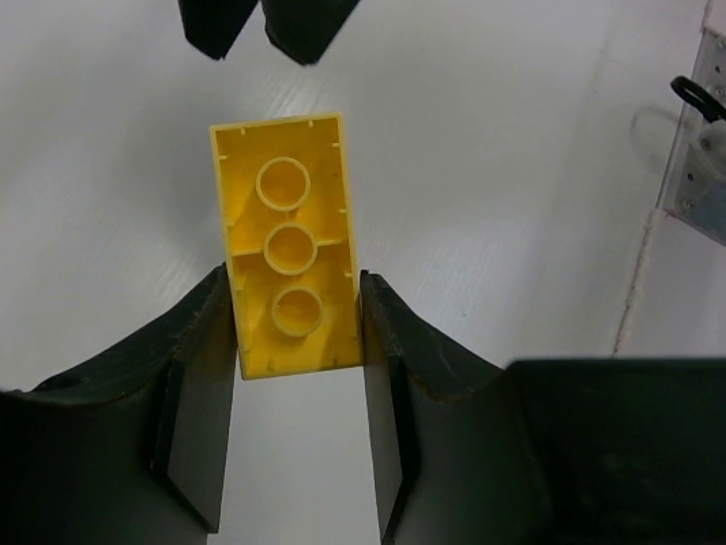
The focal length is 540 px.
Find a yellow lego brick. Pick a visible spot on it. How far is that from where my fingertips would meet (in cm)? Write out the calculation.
Where the fingertips would meet: pixel (301, 285), depth ≈ 14.9 cm
Yellow lego brick: pixel (282, 169), depth ≈ 12.9 cm
Ahead = object depth − fingertip depth = 12.9 − 14.9 = -2.0 cm
Right of the fingertips ≈ -0.4 cm
Down from the fingertips ≈ -3.0 cm
Straight-line distance = √(ahead² + right² + down²) = √((-2.0)² + (-0.4)² + (-3.0)²) = 3.6 cm
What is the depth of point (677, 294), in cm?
42.2
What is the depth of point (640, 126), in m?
0.46
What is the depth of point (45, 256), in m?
0.32
